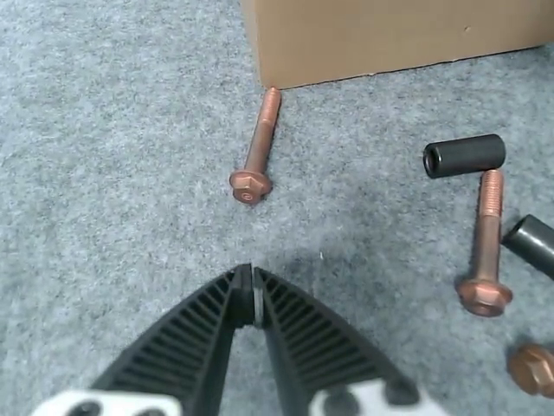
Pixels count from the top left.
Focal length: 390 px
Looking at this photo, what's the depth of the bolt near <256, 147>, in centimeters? 20.5 cm
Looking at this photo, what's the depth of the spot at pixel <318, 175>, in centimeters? 20.8 cm
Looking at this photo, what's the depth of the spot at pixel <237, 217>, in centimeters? 19.8 cm
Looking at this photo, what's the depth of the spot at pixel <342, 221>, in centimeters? 19.5 cm
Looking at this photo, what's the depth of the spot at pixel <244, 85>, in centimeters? 24.0 cm
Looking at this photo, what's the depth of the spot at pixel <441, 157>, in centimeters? 19.1 cm
